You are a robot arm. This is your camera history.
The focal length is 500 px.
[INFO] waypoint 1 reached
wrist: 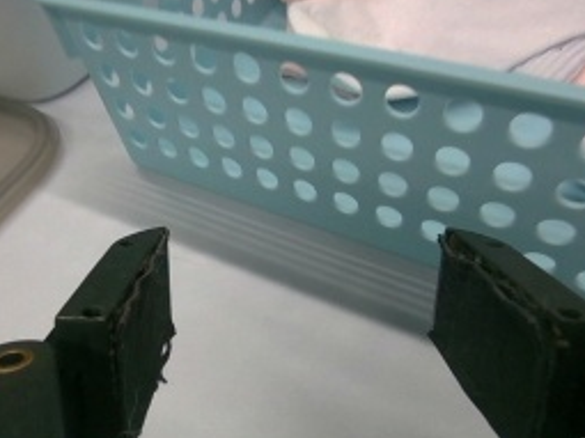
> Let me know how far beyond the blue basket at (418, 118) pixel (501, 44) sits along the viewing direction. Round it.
10 cm.
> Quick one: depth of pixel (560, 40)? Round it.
22 cm.
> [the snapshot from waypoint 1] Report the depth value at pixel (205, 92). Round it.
16 cm.
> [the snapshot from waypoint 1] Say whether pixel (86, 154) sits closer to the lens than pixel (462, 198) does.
No.
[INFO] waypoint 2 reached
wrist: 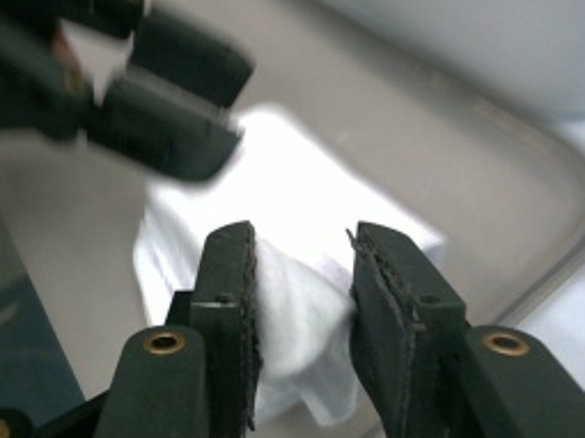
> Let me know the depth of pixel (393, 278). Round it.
8 cm.
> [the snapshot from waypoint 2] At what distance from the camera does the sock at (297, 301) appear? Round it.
9 cm.
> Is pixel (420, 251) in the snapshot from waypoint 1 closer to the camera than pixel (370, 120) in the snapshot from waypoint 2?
Yes.
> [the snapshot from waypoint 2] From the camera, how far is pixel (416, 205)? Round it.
18 cm.
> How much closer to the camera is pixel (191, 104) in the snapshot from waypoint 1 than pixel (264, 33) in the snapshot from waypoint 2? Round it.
8 cm.
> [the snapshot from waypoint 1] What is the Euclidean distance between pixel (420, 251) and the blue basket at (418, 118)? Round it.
6 cm.
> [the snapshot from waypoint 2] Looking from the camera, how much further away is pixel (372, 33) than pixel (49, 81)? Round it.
12 cm.
